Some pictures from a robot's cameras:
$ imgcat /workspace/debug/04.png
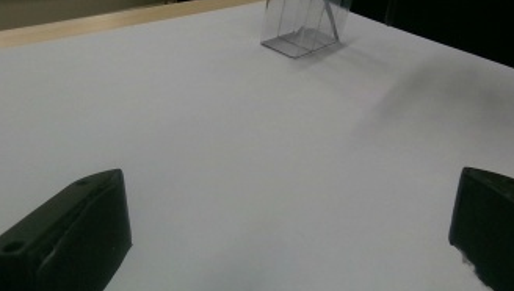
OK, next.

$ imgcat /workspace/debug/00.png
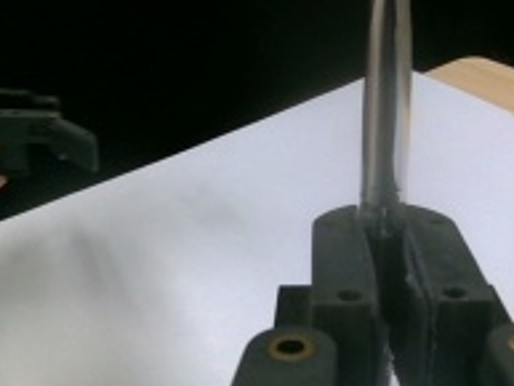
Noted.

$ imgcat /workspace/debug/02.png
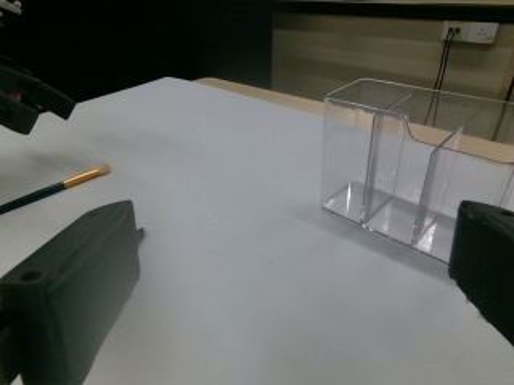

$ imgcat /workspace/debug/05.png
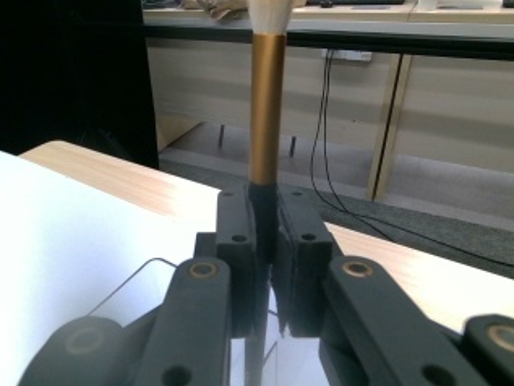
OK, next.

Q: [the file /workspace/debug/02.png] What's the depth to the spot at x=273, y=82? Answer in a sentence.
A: The camera sees the spot at x=273, y=82 at a depth of 1892 millimeters.
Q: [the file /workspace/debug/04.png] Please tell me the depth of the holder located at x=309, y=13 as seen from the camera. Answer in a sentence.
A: The holder located at x=309, y=13 is at a depth of 408 millimeters.
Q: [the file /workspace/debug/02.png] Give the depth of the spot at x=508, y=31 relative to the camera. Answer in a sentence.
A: The spot at x=508, y=31 appears at a camera distance of 1157 millimeters.
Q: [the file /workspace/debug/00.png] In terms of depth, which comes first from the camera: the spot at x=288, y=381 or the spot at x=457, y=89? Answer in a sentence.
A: Looking at the spot at x=288, y=381 and the spot at x=457, y=89, the camera sits closer to the spot at x=288, y=381.
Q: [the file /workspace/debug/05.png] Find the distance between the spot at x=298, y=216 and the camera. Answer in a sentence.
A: From the lens, the spot at x=298, y=216 is about 78 millimeters away.
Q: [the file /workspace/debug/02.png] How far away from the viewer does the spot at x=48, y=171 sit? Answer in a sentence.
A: Measured from the camera, the spot at x=48, y=171 is 395 millimeters away.
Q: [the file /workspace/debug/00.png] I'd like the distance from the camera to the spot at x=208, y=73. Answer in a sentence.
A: The camera is separated from the spot at x=208, y=73 by 1064 millimeters.
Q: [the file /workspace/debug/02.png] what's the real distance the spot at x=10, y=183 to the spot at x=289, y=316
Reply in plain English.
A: Straight-line distance, the spot at x=10, y=183 to the spot at x=289, y=316: 336 millimeters.
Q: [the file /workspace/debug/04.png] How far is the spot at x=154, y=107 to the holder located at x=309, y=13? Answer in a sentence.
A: The estimated distance from the holder located at x=309, y=13 to the spot at x=154, y=107 is 224 millimeters.
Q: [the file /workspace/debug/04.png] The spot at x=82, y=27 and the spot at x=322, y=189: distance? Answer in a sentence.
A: From the spot at x=82, y=27 to the spot at x=322, y=189 it is 398 millimeters.
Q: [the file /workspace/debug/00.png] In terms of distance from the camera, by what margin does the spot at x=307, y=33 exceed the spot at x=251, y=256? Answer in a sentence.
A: Measured from the camera, the spot at x=307, y=33 sits behind the spot at x=251, y=256 by 712 millimeters.
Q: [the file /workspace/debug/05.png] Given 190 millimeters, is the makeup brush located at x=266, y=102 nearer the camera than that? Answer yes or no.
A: Yes
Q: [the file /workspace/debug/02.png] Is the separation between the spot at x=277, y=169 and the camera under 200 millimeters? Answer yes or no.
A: No
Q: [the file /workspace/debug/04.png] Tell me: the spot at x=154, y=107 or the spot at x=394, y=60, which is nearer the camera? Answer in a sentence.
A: Of the two, the spot at x=154, y=107 and the spot at x=394, y=60, the one nearest the camera is the spot at x=154, y=107.
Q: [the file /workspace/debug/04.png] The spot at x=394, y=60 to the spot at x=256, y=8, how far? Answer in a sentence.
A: Measured point to point, the spot at x=394, y=60 and the spot at x=256, y=8 are 238 millimeters apart.
